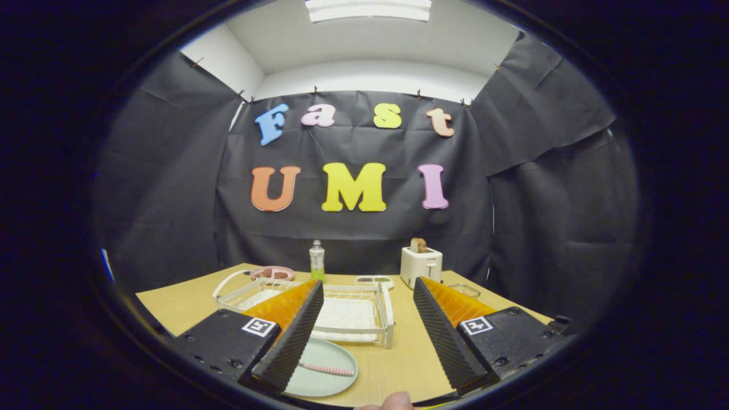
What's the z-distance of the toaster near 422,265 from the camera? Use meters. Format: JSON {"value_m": 0.620}
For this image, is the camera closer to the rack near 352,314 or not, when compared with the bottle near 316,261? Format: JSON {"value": true}
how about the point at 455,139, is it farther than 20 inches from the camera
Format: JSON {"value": true}
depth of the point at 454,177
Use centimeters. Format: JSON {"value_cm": 105.8}
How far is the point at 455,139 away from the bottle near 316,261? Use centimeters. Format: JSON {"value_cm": 119.6}
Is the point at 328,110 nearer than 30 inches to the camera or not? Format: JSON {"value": false}
